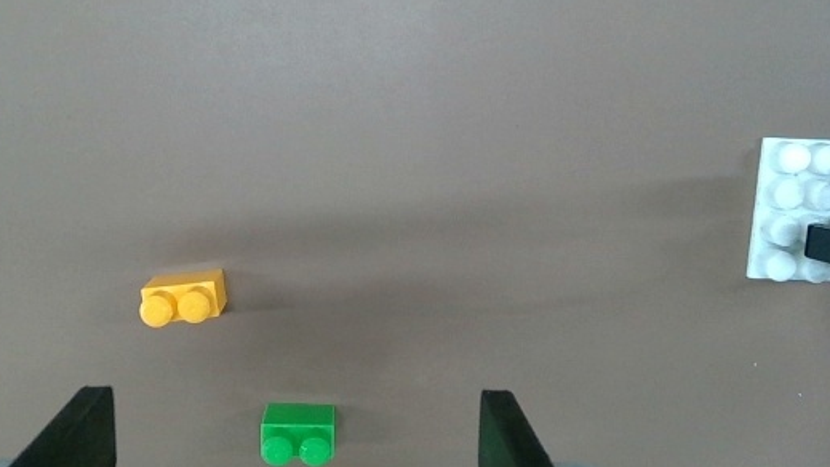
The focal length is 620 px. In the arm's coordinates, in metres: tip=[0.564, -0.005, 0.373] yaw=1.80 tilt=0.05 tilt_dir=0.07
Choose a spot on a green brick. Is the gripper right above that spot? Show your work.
Green brick: at (293, 427)
Spot straight below the gripper: (331, 179)
Gap right in the picture ≈ -0.037 m
Gap up in the picture ≈ -0.208 m
Picture right, in the arm's axes = (cos(yaw), sin(yaw)) = (cos(1.80), sin(1.80)) = (-0.227, 0.974)
Picture up, in the arm's axes = (-sin(yaw), cos(yaw)) = (-0.974, -0.227)
Move = gap right × picture right + gap up × picture up = -0.037 × (-0.227, 0.974) + (-0.208) × (-0.974, -0.227) = (0.211, 0.011) m
New position = tip + move = (0.564, -0.005) + (0.211, 0.011) = (0.775, 0.006) m
Length of the move = √(0.211² + 0.011²) = 0.211 m
Lined up (within 0.02 m)? 0.211 ≥ 0.02, so no
